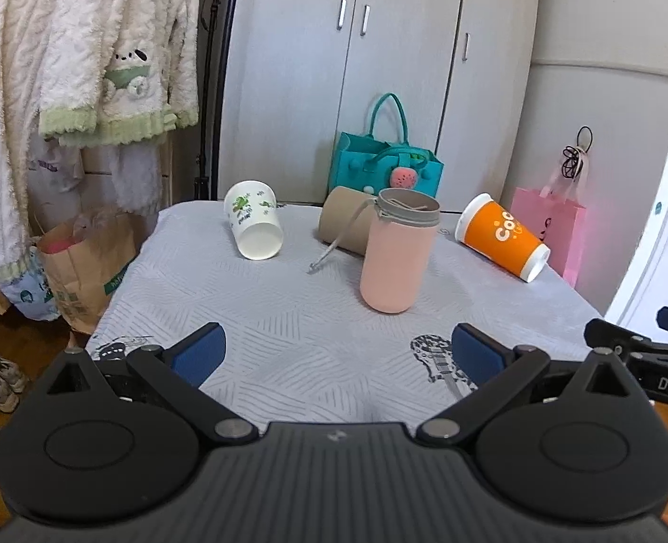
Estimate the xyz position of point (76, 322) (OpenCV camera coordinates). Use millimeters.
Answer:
(-779, 171, 856)

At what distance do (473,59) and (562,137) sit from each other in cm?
39.5

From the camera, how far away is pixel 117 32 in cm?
43.7

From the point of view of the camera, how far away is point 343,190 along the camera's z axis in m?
0.43

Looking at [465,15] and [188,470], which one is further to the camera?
[465,15]

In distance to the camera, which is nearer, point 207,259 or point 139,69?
point 207,259

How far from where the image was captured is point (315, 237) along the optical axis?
46.0 cm

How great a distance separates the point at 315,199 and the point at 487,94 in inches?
27.64

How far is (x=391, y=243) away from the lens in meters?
0.30

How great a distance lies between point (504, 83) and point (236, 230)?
3.706 ft

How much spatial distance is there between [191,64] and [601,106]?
1179mm

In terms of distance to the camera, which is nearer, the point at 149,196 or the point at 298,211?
the point at 298,211

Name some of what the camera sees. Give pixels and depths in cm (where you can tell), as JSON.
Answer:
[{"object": "tan cup", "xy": [341, 222], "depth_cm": 41.6}, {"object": "teal bag", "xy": [385, 164]}, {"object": "table", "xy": [283, 321], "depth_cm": 31.0}, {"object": "grey wardrobe", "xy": [354, 70], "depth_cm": 90.2}, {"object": "rack", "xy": [213, 69]}, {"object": "orange cup", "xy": [501, 235], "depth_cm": 45.6}]

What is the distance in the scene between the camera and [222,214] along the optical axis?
0.48 m

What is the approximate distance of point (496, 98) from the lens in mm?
1037

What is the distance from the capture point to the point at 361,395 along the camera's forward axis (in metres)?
0.25

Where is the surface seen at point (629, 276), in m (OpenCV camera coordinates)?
(0.788, 0.032, 0.697)

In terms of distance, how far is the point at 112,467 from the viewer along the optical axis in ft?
0.15
